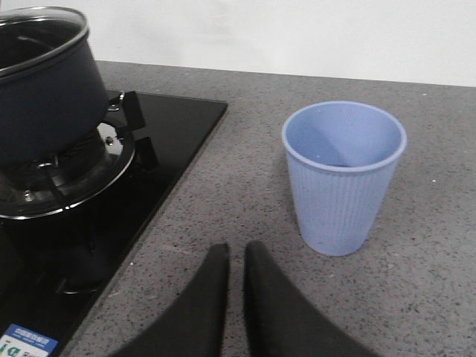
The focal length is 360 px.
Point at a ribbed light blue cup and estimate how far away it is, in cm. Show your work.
Position in the image: (344, 145)
Endpoints: (302, 235), (358, 103)
Span in pixels = √((358 − 302)² + (235 − 103)²) = 143 px
True span ≈ 11.7 cm
Depth = focal length × true span ÷ span in pixels = 360 × 11.7 ÷ 143 = 29.5 cm
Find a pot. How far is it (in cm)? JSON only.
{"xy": [53, 96], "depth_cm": 31.4}
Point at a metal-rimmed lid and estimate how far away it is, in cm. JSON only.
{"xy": [35, 33], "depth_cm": 37.2}
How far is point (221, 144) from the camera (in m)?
0.438
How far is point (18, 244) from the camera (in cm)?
34.0
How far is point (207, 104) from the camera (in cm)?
49.4
